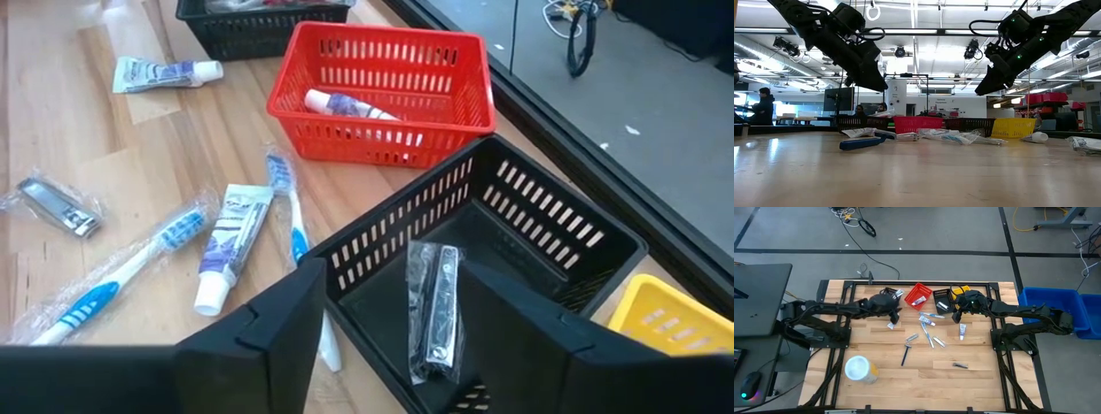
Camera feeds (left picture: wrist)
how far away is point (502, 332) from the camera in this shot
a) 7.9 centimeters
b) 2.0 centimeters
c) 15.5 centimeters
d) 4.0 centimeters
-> a) 7.9 centimeters
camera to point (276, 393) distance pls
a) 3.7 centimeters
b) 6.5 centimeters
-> b) 6.5 centimeters
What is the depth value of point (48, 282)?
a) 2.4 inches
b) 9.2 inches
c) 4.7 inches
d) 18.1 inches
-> b) 9.2 inches
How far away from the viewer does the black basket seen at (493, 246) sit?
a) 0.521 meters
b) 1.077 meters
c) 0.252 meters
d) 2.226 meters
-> c) 0.252 meters
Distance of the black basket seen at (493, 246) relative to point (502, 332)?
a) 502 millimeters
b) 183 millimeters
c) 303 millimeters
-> b) 183 millimeters
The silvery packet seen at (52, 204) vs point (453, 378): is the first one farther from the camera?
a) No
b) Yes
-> b) Yes
